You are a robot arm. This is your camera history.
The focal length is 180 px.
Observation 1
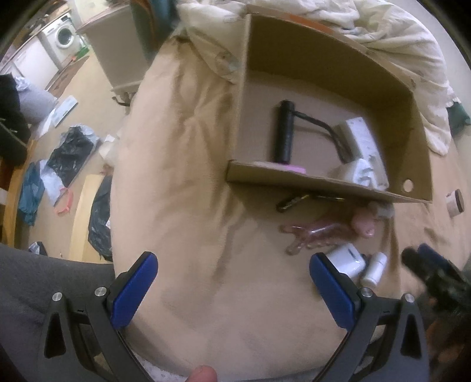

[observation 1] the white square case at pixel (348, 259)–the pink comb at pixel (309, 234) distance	0.057 m.
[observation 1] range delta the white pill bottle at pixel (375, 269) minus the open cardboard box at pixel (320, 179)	0.052 m.
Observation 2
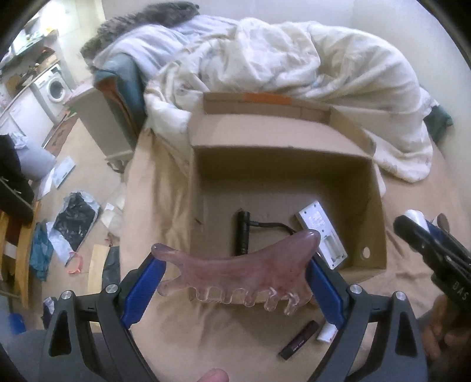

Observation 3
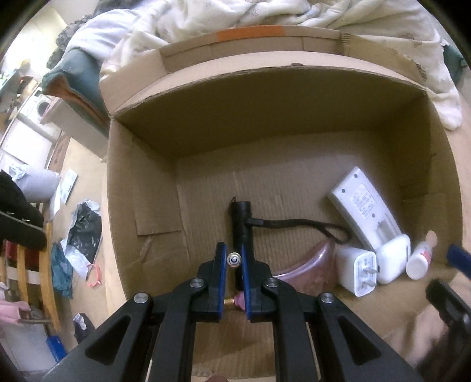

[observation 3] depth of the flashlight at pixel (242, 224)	0.165 m.
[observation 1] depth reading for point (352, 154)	0.226 m.
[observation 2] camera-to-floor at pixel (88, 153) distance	1.071 m.
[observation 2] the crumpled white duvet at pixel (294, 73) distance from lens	0.330 m.
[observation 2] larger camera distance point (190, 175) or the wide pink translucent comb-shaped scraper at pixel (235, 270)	Point (190, 175).
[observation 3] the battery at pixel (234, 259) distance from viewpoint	0.109 m.
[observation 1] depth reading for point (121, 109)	0.793 m.
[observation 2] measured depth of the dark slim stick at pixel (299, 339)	0.212 m.
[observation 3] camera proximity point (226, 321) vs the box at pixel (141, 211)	The box at pixel (141, 211).
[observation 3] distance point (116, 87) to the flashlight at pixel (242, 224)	0.163 m.
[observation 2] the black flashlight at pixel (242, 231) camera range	0.281 m.
